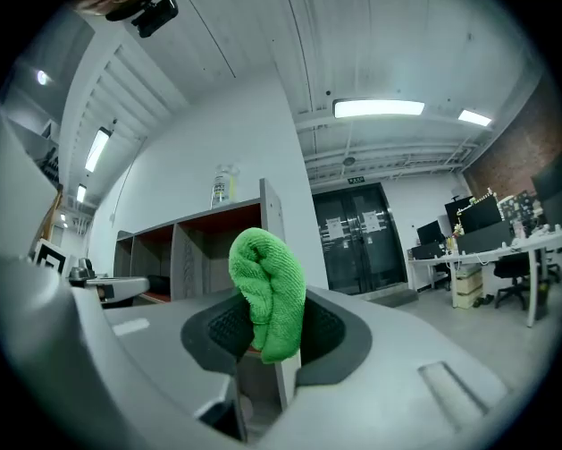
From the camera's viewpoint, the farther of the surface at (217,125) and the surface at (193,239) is the surface at (217,125).
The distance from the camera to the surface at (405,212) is 246.7 centimeters.
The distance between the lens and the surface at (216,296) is 7.2 centimeters.
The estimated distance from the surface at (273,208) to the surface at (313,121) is 164.1 centimeters.
